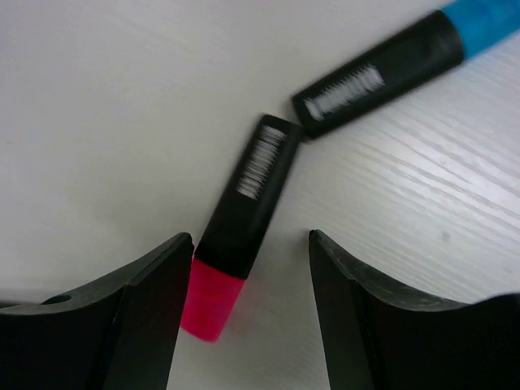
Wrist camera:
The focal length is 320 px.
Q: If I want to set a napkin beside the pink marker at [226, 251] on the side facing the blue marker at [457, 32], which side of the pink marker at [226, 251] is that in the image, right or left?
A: Right
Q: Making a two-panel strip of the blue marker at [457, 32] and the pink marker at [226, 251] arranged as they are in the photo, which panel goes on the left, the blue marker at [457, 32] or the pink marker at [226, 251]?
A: The pink marker
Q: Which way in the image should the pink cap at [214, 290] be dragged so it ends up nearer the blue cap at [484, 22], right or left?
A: Right
